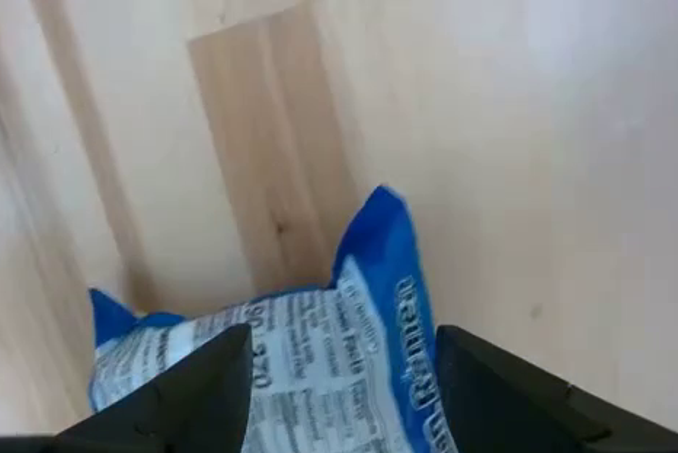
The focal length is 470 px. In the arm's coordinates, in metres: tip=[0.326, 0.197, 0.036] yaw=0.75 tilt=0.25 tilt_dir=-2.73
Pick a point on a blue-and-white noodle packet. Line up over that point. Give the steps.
Blue-and-white noodle packet: pixel (330, 423)
Going straight down, the gripper lands at: (353, 335)
Gap right in the picture: about -0.004 m
Gap up in the picture: about -0.023 m
Picture right, in the arm's axes = (cos(yaw), sin(yaw)) = (cos(0.75), sin(0.75)) = (0.732, 0.682)
Picture up, in the arm's axes = (-sin(yaw), cos(yaw)) = (-0.682, 0.732)
Move = gap right * picture right + gap up * picture up = -0.004 * (0.732, 0.682) + (-0.023) * (-0.682, 0.732) = (0.013, -0.020) m
Goal = tip + move = (0.326, 0.197) + (0.013, -0.020) = (0.339, 0.177) m
Distance to move = sqrt(0.013^2 + (-0.020)^2) = 0.024 m
Lined up before moving (within 0.02 m)? 0.024 >= 0.02, so no
